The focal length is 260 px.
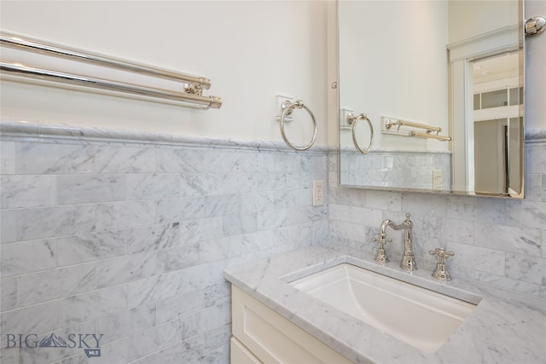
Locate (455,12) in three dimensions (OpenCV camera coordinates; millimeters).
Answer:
(575, -536, 829)

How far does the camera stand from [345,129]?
1156mm

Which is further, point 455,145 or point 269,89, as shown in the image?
point 269,89

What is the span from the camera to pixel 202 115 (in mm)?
861

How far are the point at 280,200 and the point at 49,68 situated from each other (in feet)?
2.59

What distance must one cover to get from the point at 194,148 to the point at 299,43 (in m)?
0.68

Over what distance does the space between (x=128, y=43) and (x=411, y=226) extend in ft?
3.43

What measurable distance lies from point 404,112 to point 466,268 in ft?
1.89

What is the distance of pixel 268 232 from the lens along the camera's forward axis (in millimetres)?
1021

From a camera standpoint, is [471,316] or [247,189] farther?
[247,189]

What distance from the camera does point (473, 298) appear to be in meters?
0.72

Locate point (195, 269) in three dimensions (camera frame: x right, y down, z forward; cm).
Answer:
(-25, 28, 84)

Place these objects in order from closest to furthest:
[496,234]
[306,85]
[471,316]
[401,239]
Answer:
[471,316] → [496,234] → [401,239] → [306,85]

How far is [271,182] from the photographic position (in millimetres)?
1026

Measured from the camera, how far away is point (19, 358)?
0.60 m

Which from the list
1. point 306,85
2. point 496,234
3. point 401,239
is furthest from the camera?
point 306,85

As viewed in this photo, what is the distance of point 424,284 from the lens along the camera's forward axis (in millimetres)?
802

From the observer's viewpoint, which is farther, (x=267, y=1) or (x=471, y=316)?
(x=267, y=1)

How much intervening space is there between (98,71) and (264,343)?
88 centimetres

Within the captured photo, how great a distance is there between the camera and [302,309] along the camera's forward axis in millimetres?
646

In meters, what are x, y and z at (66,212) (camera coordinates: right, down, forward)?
(-0.51, 0.08, 0.65)

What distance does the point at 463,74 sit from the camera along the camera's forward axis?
0.81 meters

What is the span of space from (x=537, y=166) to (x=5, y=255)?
1294mm
